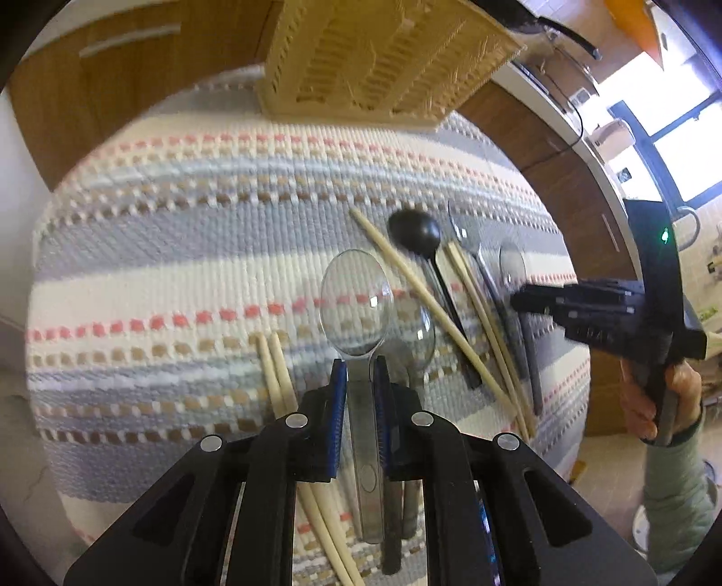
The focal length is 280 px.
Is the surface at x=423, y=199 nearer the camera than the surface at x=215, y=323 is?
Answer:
No.
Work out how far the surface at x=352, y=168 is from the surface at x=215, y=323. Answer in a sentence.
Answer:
The straight-line distance between the surface at x=352, y=168 and the surface at x=215, y=323 is 5 inches.
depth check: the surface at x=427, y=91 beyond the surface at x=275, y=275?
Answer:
Yes.
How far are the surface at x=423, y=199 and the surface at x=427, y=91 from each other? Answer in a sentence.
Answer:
The distance from the surface at x=423, y=199 to the surface at x=427, y=91 is 4 inches.
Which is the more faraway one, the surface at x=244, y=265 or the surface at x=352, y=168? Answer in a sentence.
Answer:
In terms of distance to the camera, between the surface at x=244, y=265 and the surface at x=352, y=168 the larger belongs to the surface at x=352, y=168.
